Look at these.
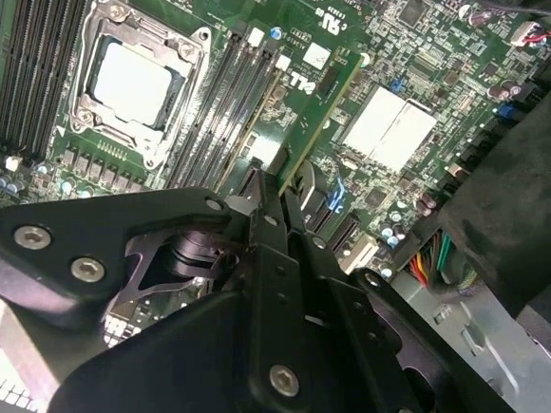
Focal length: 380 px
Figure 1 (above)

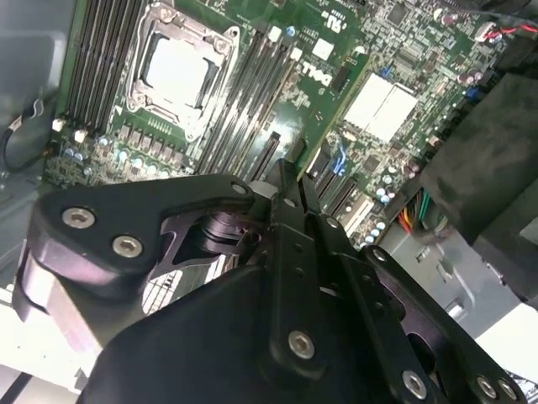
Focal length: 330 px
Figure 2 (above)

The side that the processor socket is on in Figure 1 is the left.
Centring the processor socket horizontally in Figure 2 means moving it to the right.
